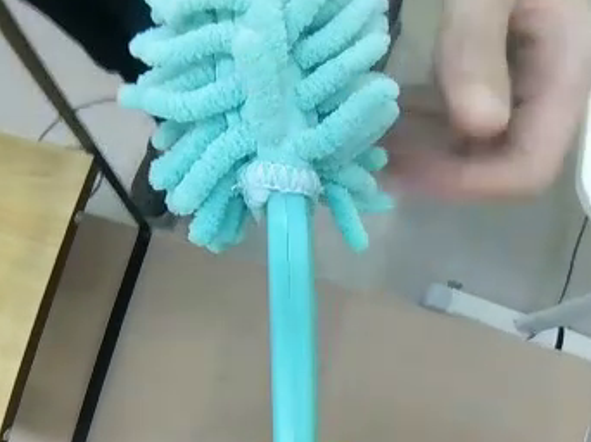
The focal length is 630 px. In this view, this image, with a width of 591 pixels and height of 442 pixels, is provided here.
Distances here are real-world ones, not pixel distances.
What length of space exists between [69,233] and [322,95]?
0.25 meters

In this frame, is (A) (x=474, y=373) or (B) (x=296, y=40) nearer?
(B) (x=296, y=40)

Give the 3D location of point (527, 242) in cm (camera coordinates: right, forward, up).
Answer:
(54.3, 141.1, -3.9)

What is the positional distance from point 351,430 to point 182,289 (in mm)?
171

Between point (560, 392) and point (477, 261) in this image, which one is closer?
point (560, 392)

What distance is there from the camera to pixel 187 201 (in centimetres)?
13.5

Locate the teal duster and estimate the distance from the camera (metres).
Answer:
[270, 63], 0.126 metres

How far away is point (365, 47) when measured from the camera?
0.13 m

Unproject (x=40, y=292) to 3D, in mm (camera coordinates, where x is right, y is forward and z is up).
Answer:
(-139, 325, -37)

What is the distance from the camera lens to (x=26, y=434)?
46.0cm

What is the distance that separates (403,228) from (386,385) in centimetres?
100.9

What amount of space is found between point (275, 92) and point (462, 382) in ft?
1.24

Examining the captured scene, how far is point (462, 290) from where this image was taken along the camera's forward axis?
1385 mm

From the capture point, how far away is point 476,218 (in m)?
1.44

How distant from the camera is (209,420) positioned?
45.5 cm

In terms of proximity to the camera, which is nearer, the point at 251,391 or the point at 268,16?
the point at 268,16

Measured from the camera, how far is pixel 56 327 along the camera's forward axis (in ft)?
1.59

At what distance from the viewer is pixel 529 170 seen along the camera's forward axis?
8.11 inches
